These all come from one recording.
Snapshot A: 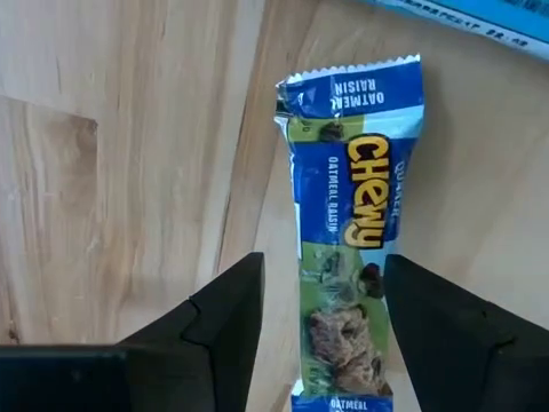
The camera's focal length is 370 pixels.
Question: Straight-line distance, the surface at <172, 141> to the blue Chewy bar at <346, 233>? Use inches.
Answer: ~2.4 inches.

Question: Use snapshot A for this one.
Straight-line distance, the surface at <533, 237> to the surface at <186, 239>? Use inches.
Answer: ~4.8 inches.

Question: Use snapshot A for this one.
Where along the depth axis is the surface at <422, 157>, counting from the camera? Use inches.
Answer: ~4.4 inches.

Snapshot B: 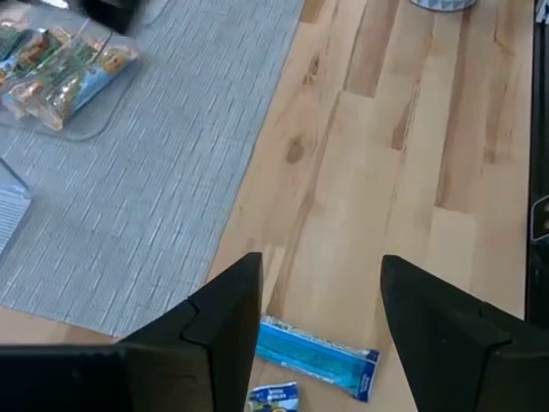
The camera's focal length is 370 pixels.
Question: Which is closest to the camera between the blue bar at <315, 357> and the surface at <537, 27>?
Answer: The blue bar at <315, 357>.

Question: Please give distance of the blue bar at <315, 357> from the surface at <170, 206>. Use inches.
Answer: ~8.1 inches.

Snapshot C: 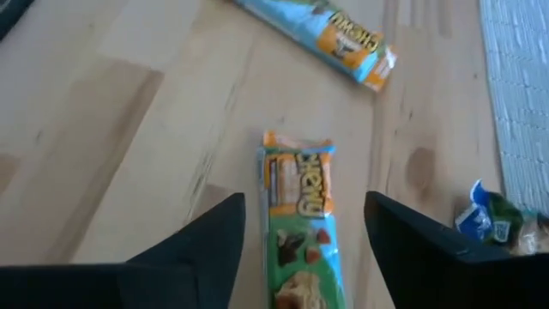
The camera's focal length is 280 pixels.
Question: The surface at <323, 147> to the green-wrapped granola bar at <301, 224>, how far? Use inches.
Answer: ~1.7 inches.

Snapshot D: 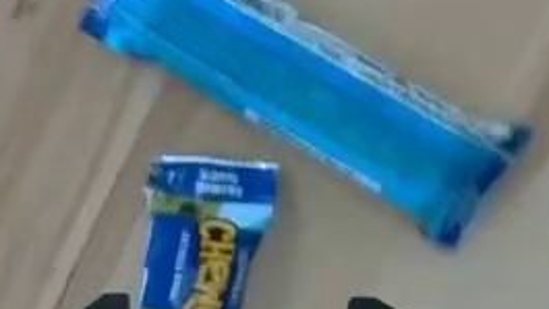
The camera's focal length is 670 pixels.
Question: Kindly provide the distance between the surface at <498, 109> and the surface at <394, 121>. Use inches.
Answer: ~1.5 inches.

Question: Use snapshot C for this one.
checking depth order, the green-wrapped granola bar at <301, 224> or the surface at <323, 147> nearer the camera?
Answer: The green-wrapped granola bar at <301, 224>.

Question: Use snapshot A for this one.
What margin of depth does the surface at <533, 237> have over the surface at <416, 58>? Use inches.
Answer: ~1.0 inches.

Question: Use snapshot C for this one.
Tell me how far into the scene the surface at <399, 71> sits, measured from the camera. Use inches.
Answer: ~7.1 inches.

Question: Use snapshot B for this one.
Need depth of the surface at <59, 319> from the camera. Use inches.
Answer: ~13.5 inches.

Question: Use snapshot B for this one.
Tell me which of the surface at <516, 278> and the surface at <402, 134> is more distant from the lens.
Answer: The surface at <402, 134>.

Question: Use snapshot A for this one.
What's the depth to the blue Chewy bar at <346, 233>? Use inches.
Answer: ~4.2 inches.

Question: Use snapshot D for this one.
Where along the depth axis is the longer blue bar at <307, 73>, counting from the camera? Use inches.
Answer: ~7.6 inches.

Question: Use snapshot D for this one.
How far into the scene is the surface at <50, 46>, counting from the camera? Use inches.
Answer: ~8.1 inches.

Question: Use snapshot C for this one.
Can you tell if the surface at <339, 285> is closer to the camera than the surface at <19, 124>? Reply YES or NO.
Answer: YES.

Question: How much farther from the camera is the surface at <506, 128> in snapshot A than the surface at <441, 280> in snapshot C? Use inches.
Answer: 1.7 inches.

